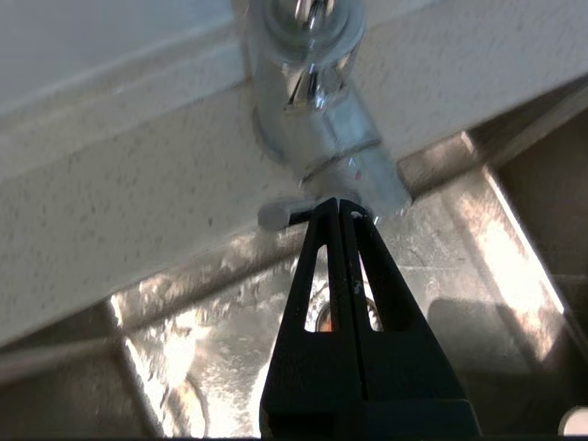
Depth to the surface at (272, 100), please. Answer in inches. ~7.0 inches
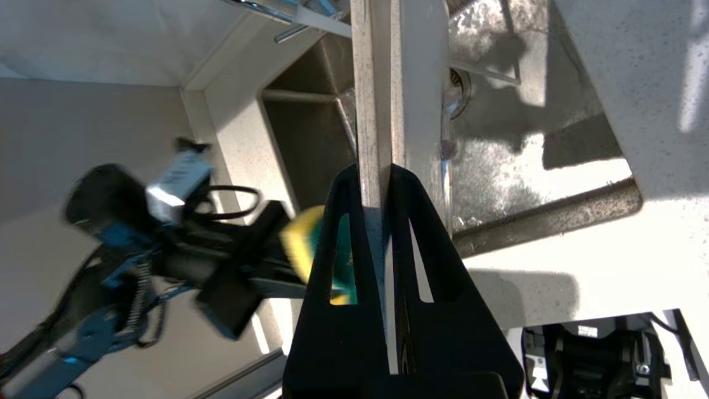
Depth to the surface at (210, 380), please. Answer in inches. ~30.4 inches
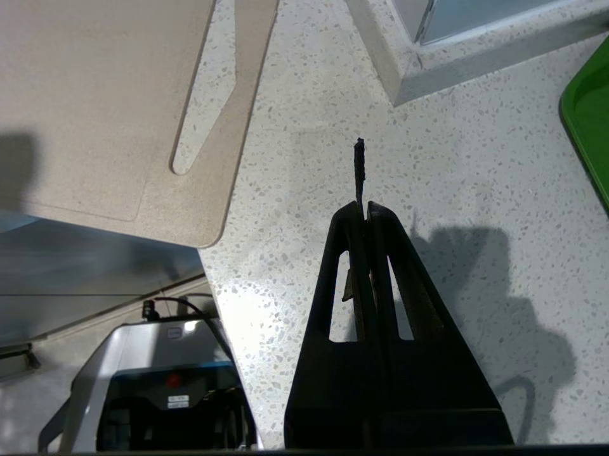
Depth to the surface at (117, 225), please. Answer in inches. ~11.4 inches
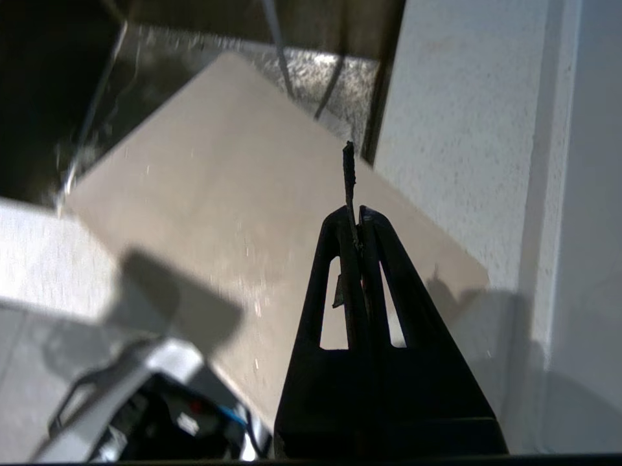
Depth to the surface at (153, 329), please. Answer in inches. ~16.0 inches
